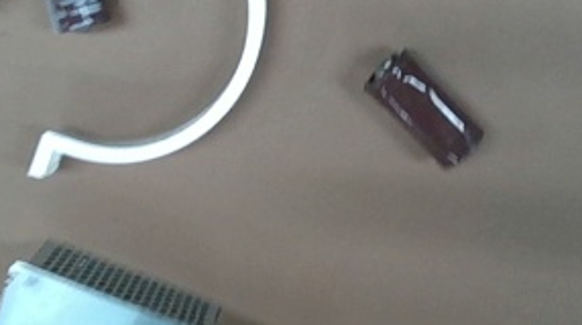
To grasp the dark brown electrolytic capacitor at (399, 82), the gripper must open about 0.026 metres.
The longest visible dimension of the dark brown electrolytic capacitor at (399, 82) is 0.067 metres.
